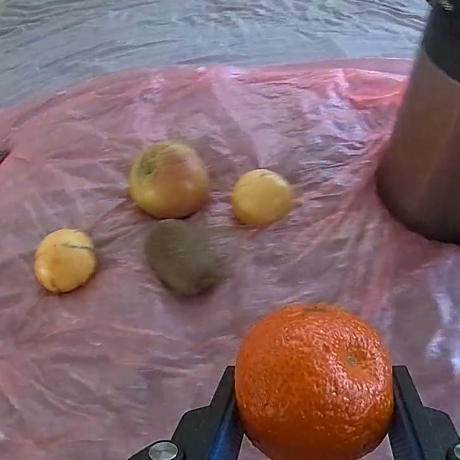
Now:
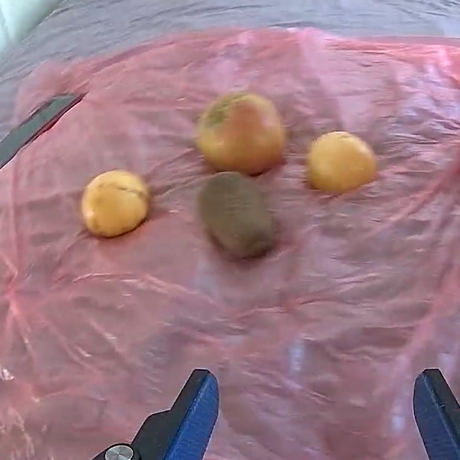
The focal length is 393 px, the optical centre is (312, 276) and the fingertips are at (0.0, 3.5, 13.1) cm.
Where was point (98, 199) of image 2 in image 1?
[54, 259]
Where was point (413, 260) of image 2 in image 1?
[338, 274]
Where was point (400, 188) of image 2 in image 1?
[318, 212]
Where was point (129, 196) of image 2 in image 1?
[80, 253]
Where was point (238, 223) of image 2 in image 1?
[186, 266]
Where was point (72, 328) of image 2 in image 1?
[55, 382]
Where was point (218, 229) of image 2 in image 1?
[166, 274]
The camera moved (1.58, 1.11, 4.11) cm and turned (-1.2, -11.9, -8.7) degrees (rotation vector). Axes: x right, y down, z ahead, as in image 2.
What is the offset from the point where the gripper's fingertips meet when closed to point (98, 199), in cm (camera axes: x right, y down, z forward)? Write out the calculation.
Same point in image 1: (54, 259)
Lens distortion: too large to triangulate
Depth by eye ≈ 25.5 cm
Right of the camera ≈ -15.7 cm
Down from the camera ≈ -5.7 cm
Offset = (right, down, depth) − fingertips = (-15.7, -5.7, 25.5) − (0.0, 3.5, 13.1) = (-15.7, -9.2, 12.4) cm
Is that point where the fingertips would close? no
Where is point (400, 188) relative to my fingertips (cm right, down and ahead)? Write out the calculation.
Same point in image 1: (318, 212)
Lens distortion: too large to triangulate
Depth by eye ≈ 28.7 cm
Right of the camera ≈ 6.7 cm
Down from the camera ≈ -6.7 cm
Offset = (right, down, depth) − fingertips = (6.7, -6.7, 28.7) − (0.0, 3.5, 13.1) = (6.7, -10.2, 15.6) cm
Is that point where the fingertips would close? no
